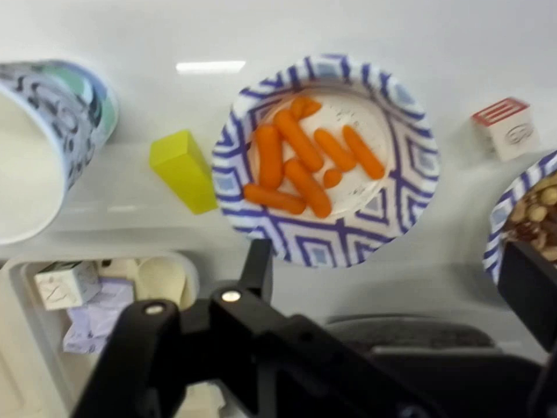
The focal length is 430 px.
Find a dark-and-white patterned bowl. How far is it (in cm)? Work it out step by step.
Position in the image: (365, 99)
Endpoints: (224, 215), (424, 113)
Apparent size = √((424 - 224)² + (215 - 113)²) = 225 px
Actual size ≈ 14.7 cm
Depth = focal length × actual size / apparent size = 430 × 14.7 / 225 = 28.1 cm
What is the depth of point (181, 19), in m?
0.27
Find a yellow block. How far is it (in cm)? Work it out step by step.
Position in the image: (179, 166)
Endpoints: (163, 137), (205, 211)
Apparent size = √((205 - 163)² + (211 - 137)²) = 85 px
Actual size ≈ 6.3 cm
Depth = focal length × actual size / apparent size = 430 × 6.3 / 85 = 31.9 cm
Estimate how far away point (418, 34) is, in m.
0.28
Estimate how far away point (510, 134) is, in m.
0.28
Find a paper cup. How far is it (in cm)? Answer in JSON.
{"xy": [25, 114], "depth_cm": 19.0}
